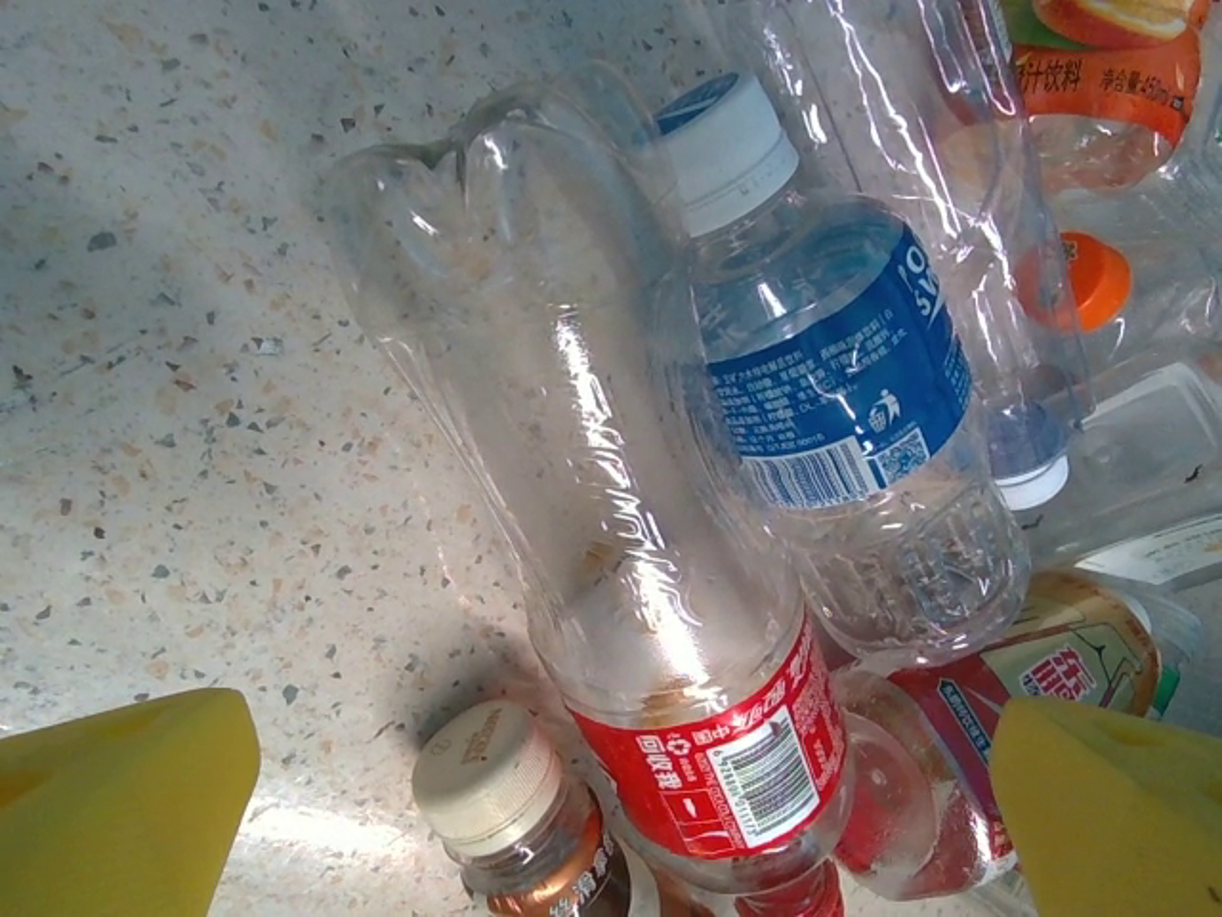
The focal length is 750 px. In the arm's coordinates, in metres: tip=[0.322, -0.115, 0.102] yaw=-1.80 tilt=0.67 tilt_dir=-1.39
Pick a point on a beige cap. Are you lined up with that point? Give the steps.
Beige cap: pixel (499, 788)
Spot straight below the gripper: (385, 537)
Offset right in the picture ≈ 0.011 m
Offset up in the picture ≈ -0.051 m
Picture right, in the arm's axes = (cos(yaw), sin(yaw)) = (cos(-1.80), sin(-1.80)) = (-0.227, -0.974)
Picture up, in the arm's axes = (-sin(yaw), cos(yaw)) = (0.974, -0.227)
Move = offset right × picture right + offset up × picture up = 0.011 × (-0.227, -0.974) + (-0.051) × (0.974, -0.227) = (-0.052, 0.001) m
New position = tip + move = (0.322, -0.115) + (-0.052, 0.001) = (0.270, -0.114) m
Distance to move = √((-0.052)² + 0.001²) = 0.052 m
Lined up (within 0.02 m)? 0.052 ≥ 0.02, so no
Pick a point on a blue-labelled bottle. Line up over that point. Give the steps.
Blue-labelled bottle: pixel (841, 383)
Spot straight below the gripper: (385, 537)
Offset right in the picture ≈ 0.077 m
Offset up in the picture ≈ 0.035 m
Picture right, in the arm's axes = (cos(yaw), sin(yaw)) = (cos(-1.80), sin(-1.80)) = (-0.227, -0.974)
Picture up, in the arm's axes = (-sin(yaw), cos(yaw)) = (0.974, -0.227)
Move = offset right × picture right + offset up × picture up = 0.077 × (-0.227, -0.974) + 0.035 × (0.974, -0.227) = (0.017, -0.083) m
New position = tip + move = (0.322, -0.115) + (0.017, -0.083) = (0.339, -0.198) m
Distance to move = √(0.017² + (-0.083)²) = 0.085 m
Lined up to begin with (within 0.02 m)? 0.085 ≥ 0.02, so no
